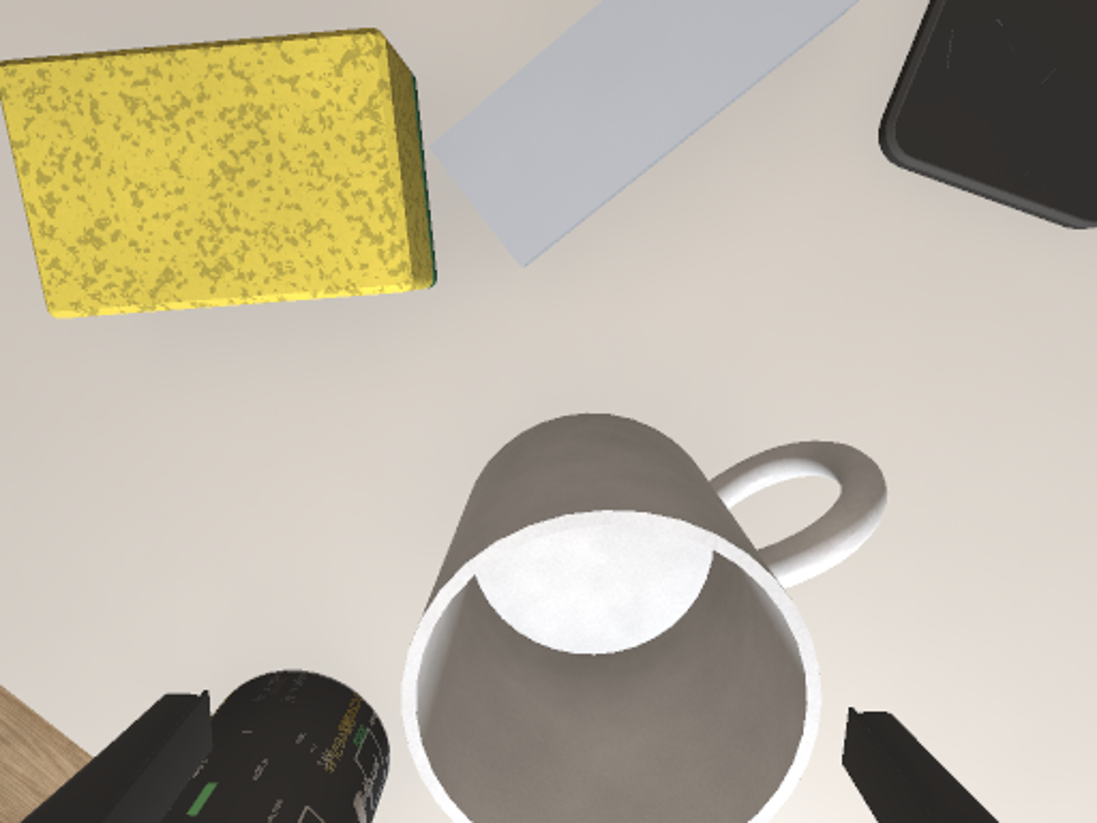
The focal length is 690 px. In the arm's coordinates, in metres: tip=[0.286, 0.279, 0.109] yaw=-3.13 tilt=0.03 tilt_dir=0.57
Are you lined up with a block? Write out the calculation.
Block: pixel (613, 106)
Spot straight below the gripper: (546, 468)
Offset right in the image: about 0.015 m
Offset up in the image: about 0.107 m
Image right, in the arm's axes = (cos(yaw), sin(yaw)) = (cos(-3.13), sin(-3.13)) = (-1.000, -0.012)
Image up, in the arm's axes = (-sin(yaw), cos(yaw)) = (0.012, -1.000)
Move = offset right * image right + offset up * image up = 0.015 * (-1.000, -0.012) + 0.107 * (0.012, -1.000) = (-0.014, -0.107) m
Target = tip + move = (0.286, 0.279) + (-0.014, -0.107) = (0.272, 0.172) m
Length of the move = sqrt((-0.014)^2 + (-0.107)^2) = 0.108 m
Lined up (within 0.02 m)? 0.108 >= 0.02, so no
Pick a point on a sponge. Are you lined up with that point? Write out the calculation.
Sponge: pixel (221, 172)
Spot straight below the gripper: (546, 468)
Offset right in the image: about -0.084 m
Offset up in the image: about 0.086 m
Image right, in the arm's axes = (cos(yaw), sin(yaw)) = (cos(-3.13), sin(-3.13)) = (-1.000, -0.012)
Image up, in the arm's axes = (-sin(yaw), cos(yaw)) = (0.012, -1.000)
Move = offset right * image right + offset up * image up = -0.084 * (-1.000, -0.012) + 0.086 * (0.012, -1.000) = (0.085, -0.085) m
Target = tip + move = (0.286, 0.279) + (0.085, -0.085) = (0.371, 0.194) m
Length of the move = sqrt(0.085^2 + (-0.085)^2) = 0.120 m
Lined up (within 0.02 m)? 0.120 >= 0.02, so no
